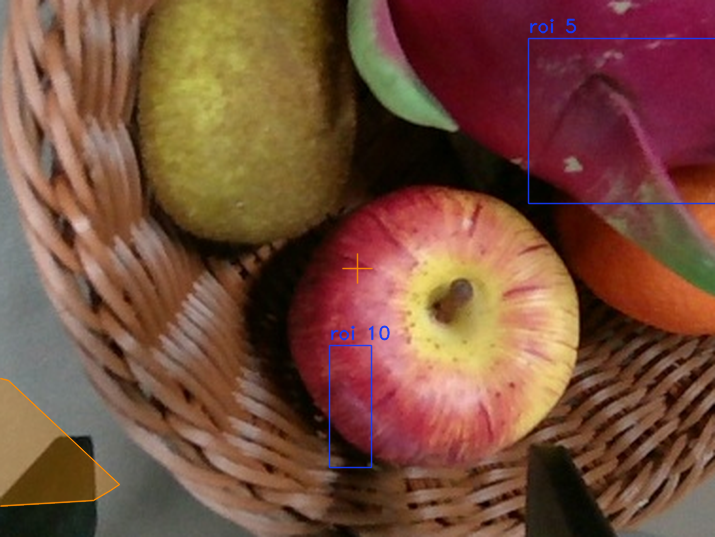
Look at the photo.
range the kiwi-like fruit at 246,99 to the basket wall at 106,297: 52 mm
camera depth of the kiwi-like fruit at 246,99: 154 mm
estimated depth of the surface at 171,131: 158 mm
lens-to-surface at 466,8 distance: 143 mm
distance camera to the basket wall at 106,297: 156 mm
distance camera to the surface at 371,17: 148 mm
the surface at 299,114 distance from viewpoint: 160 mm
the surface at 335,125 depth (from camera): 171 mm
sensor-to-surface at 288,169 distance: 163 mm
